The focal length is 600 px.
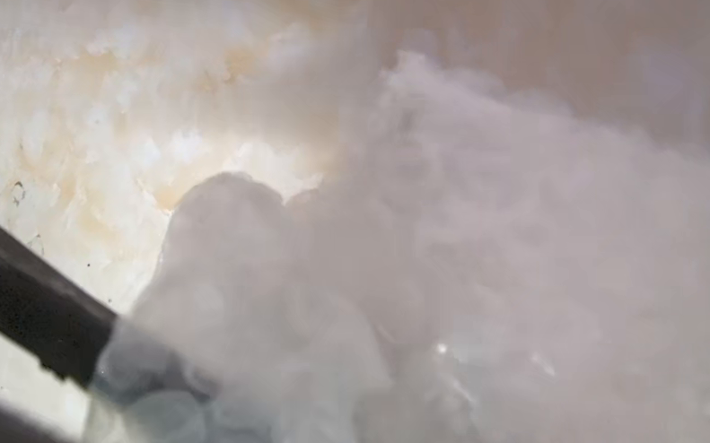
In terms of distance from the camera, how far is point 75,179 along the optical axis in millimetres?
288

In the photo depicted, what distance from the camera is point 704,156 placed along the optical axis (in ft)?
0.499

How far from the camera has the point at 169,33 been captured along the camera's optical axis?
0.826 ft

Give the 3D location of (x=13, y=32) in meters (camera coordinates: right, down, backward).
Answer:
(-0.198, -0.102, -0.323)

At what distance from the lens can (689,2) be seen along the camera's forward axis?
0.154 metres

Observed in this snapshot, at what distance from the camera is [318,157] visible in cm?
20.9

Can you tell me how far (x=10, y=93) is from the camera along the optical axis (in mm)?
326

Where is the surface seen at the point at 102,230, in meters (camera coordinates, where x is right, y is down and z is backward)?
(-0.123, 0.004, -0.276)

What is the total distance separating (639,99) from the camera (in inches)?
6.25

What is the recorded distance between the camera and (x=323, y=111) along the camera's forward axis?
20.8 centimetres

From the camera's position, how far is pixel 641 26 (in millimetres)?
159
